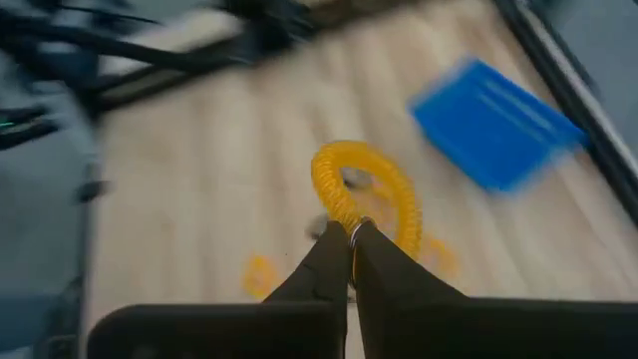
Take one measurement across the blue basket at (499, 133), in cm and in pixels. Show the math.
Physical span ≈ 15.8 cm
Opposite edges: (443, 79), (539, 166)
Span in the image = √((539 - 443)² + (166 - 79)²) = 130 px
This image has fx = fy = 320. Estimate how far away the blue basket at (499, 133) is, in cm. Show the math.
Distance from the camera = focal length × physical span / span in the image = 320 × 15.8 / 130 = 38.9 cm
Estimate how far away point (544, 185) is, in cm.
39.0
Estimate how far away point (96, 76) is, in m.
0.631
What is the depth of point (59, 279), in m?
0.495
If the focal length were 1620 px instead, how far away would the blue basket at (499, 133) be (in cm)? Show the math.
Distance from the camera = focal length × physical span / span in the image = 1620 × 15.8 / 130 = 196.9 cm
